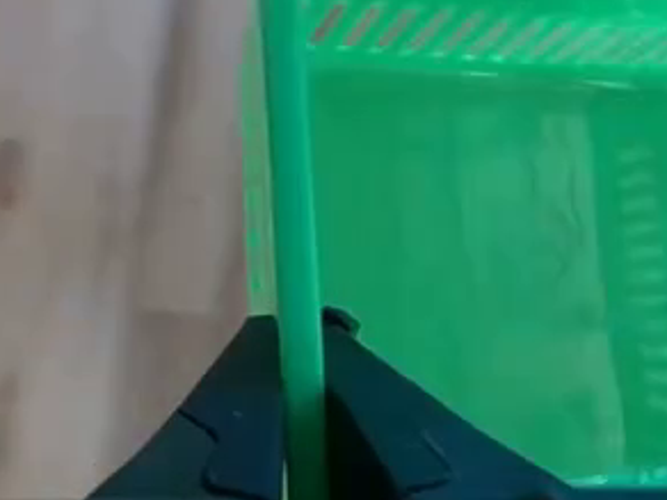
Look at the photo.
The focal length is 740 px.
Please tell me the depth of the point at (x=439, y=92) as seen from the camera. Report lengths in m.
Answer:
Close to 0.204 metres.
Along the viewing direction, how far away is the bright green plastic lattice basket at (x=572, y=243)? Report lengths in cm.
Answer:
Approximately 21.5 centimetres.
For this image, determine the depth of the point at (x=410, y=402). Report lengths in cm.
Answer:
8.0 centimetres, roughly.
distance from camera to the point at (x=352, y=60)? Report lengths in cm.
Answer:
19.1 centimetres, roughly.
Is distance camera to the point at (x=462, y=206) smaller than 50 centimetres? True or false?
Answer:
True
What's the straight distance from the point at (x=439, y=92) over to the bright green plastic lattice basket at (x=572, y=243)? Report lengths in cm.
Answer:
Straight line: 5.6 centimetres.
